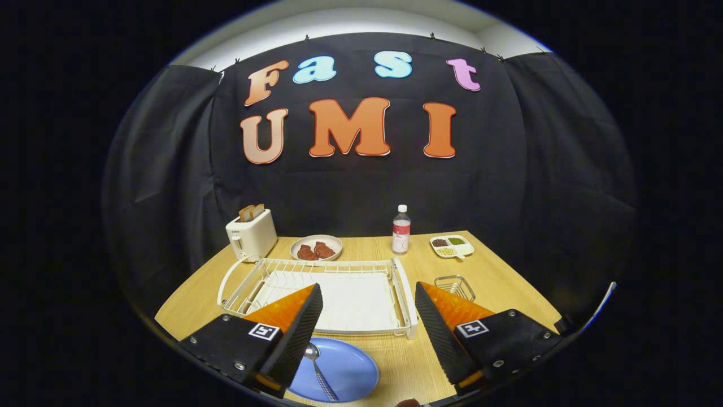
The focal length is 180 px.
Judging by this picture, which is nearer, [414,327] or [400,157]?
[414,327]

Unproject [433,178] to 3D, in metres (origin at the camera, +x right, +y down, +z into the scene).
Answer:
(0.291, -0.162, 0.762)

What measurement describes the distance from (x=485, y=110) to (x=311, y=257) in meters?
1.061

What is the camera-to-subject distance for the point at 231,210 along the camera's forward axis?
833mm

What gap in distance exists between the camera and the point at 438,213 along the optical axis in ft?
2.659

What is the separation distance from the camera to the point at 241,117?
2.181 feet

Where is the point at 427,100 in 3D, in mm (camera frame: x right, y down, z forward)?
(265, -559, 642)

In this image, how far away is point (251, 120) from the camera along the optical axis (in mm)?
674

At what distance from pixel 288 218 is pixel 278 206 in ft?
0.284

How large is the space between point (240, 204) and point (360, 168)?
681 mm

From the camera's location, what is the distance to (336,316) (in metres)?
0.340

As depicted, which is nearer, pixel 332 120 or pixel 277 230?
pixel 332 120

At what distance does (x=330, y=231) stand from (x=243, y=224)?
0.419 meters

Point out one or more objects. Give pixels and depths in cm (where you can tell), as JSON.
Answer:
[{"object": "small wire basket", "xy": [455, 287]}, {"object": "divided tray", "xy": [452, 246], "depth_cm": 60.9}, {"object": "white rack", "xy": [333, 288], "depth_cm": 44.4}, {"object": "bottle", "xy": [401, 229], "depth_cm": 58.3}, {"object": "toaster", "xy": [252, 234], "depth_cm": 51.7}, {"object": "blue plate", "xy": [338, 370]}]

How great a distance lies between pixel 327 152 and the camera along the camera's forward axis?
2.416 feet

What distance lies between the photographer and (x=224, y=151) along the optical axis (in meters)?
0.714

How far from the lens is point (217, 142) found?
691 millimetres

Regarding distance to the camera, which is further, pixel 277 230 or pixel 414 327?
pixel 277 230
